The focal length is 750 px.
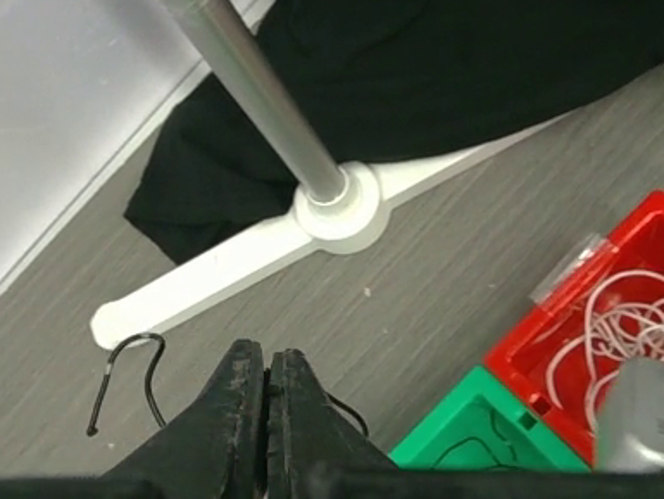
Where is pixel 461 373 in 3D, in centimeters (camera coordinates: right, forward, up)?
(7.5, 44.5, -7.3)

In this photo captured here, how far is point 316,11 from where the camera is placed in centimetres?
50.4

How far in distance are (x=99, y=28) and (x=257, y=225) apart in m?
0.17

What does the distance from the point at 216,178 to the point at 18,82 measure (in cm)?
14.2

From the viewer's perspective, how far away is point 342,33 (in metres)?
0.49

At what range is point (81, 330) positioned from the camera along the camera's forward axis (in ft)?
1.72

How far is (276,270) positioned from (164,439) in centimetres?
40.1

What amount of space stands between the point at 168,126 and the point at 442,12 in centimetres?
19.7

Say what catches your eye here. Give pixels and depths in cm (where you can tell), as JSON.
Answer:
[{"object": "shiny metal rack pole", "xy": [233, 57], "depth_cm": 31.7}, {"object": "black cable", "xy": [149, 392]}]

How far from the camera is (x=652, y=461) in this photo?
0.18 m

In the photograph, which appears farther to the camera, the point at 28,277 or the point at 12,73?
the point at 28,277

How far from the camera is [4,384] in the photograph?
530 millimetres

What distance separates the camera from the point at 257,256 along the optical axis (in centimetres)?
48.2

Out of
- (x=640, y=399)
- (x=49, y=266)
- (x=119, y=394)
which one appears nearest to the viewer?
(x=640, y=399)

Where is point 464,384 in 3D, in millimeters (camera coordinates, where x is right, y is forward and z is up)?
(64, 367, -66)

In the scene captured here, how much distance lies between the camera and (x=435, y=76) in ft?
1.53

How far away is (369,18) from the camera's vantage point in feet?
1.58

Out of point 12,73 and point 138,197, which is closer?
point 12,73
